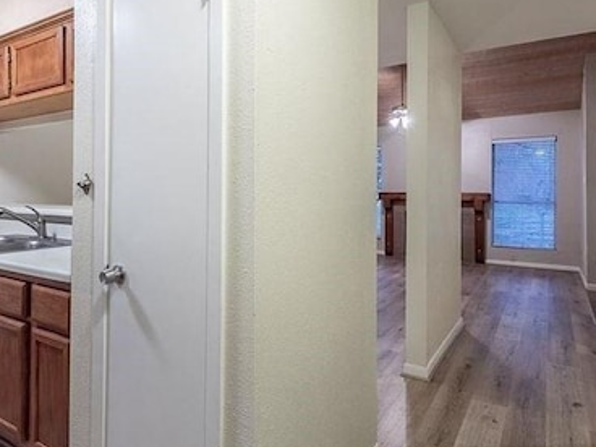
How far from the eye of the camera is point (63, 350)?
5.38 feet

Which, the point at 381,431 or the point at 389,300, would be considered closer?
the point at 381,431

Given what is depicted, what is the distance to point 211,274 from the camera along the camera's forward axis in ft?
3.95

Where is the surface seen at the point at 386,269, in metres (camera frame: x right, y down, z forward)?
(1.29, 0.67, 6.71)

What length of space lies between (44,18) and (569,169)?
22.9 feet

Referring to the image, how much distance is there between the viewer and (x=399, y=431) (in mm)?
2245

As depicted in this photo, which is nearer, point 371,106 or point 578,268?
point 371,106

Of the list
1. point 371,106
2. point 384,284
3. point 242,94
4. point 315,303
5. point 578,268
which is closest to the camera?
point 242,94

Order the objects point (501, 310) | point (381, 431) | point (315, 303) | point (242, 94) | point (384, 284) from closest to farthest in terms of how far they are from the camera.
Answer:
point (242, 94)
point (315, 303)
point (381, 431)
point (501, 310)
point (384, 284)

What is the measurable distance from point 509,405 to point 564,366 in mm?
813

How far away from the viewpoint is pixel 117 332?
142cm

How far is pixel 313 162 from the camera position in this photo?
141cm

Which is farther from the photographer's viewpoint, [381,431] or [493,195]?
[493,195]

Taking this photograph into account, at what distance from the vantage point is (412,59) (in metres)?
2.76

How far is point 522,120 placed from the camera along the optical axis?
702 cm

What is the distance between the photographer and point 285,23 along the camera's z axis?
1233 mm

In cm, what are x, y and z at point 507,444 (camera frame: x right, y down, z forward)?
(95, 101, 215)

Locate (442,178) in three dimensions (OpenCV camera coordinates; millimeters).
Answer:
(996, -317, 3138)

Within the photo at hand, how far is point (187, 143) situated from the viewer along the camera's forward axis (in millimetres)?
1237

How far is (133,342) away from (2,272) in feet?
3.08

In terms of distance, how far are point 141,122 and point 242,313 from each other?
665 millimetres

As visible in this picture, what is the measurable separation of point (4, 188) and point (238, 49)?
9.98ft

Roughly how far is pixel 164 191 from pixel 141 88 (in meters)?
0.34
